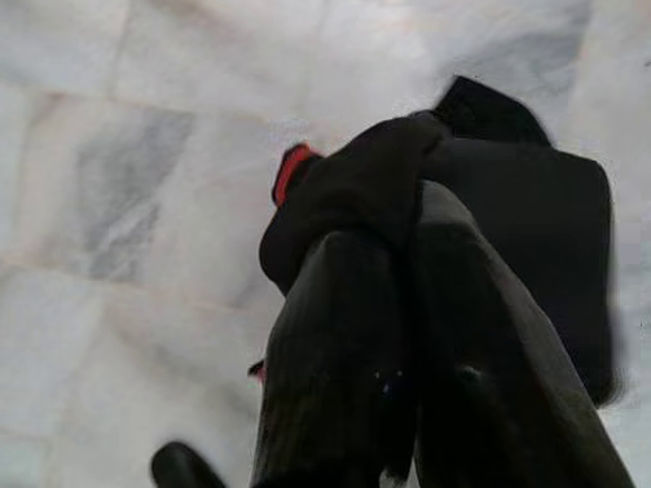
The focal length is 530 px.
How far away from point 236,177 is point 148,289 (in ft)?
0.63

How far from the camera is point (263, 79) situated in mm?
693

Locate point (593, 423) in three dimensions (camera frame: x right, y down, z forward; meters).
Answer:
(0.032, 0.022, 0.065)

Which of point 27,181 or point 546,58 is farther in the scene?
point 27,181

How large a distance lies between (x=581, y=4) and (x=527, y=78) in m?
0.12

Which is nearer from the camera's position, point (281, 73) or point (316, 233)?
point (316, 233)

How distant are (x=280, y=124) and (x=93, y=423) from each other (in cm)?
47.0

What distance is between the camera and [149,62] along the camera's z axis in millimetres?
720

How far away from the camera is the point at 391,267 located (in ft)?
0.23

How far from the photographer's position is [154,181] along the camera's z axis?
0.70m

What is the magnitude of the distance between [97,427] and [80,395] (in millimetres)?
49

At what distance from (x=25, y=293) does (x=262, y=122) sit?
16.27 inches

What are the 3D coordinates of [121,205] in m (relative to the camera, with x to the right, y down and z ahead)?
(-0.284, -0.054, 0.711)

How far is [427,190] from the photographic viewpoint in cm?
8.6

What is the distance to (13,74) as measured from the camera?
772mm

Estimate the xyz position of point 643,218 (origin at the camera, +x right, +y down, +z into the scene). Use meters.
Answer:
(0.378, -0.031, 0.628)

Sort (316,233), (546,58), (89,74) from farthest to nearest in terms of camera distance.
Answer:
(89,74) > (546,58) > (316,233)

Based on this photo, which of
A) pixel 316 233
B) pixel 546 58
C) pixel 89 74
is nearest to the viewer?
pixel 316 233

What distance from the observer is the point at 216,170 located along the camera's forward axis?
0.69 m

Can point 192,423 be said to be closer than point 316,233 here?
No

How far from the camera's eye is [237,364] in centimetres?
67.1

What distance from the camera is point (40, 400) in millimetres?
709

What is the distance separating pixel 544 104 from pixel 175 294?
1.743ft
